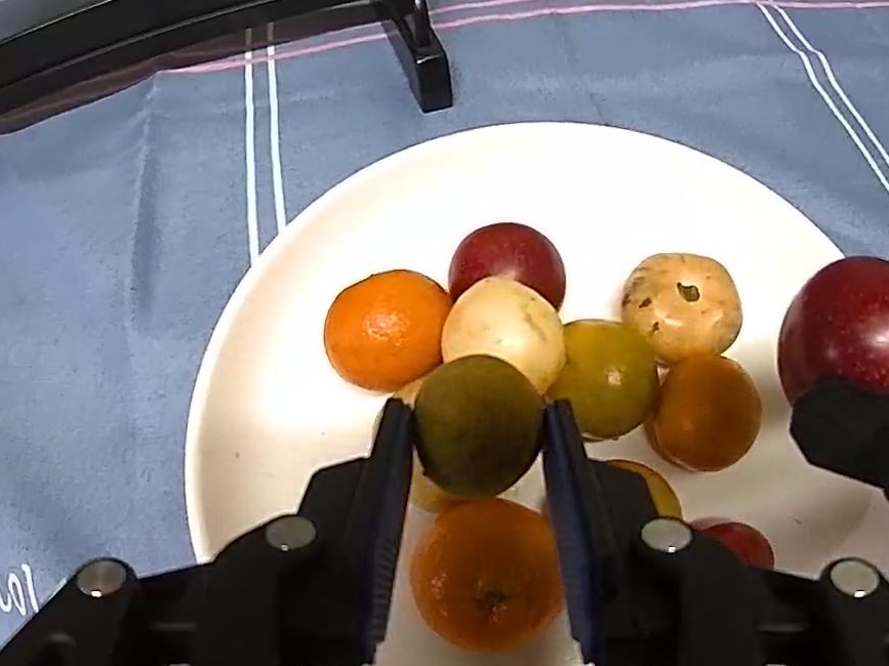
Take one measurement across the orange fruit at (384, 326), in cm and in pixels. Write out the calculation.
True span ≈ 3.9 cm
Opposite edges: (373, 389), (396, 269)
Span in pixels = √((396 - 373)² + (389 - 269)²) = 122 px
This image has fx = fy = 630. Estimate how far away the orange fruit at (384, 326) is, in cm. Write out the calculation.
Depth = focal length × true span / span in pixels = 630 × 3.9 / 122 = 20.1 cm
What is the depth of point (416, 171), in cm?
24.5
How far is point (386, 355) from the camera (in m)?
0.192
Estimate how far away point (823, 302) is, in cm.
10.8
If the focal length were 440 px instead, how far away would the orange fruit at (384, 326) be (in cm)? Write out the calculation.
Depth = focal length × true span / span in pixels = 440 × 3.9 / 122 = 14.1 cm
